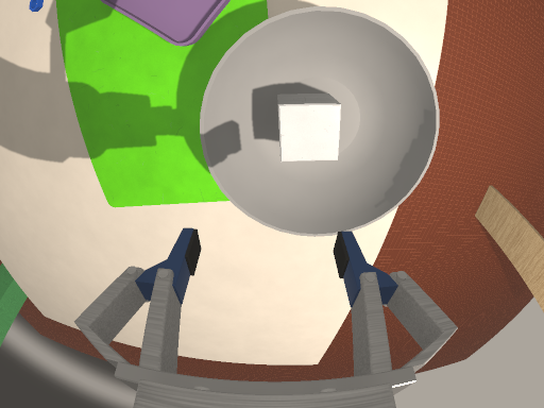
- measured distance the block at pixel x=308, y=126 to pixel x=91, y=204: 11.0 inches.
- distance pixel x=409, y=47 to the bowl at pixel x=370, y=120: 3.3 inches.
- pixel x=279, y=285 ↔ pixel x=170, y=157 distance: 8.8 inches.
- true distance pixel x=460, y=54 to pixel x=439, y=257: 55.9 inches.
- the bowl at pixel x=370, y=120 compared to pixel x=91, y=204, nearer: The bowl at pixel x=370, y=120.
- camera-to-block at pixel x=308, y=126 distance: 6.7 inches.
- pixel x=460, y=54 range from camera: 33.5 inches.
